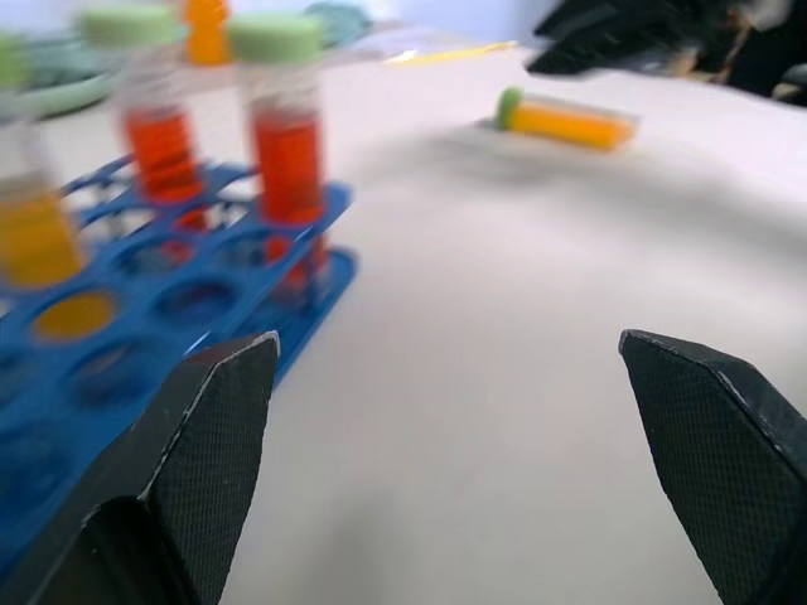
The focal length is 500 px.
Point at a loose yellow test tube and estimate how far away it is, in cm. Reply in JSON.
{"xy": [568, 120], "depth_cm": 41.9}
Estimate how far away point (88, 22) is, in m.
0.18
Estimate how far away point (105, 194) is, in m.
0.24
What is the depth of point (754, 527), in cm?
6.4
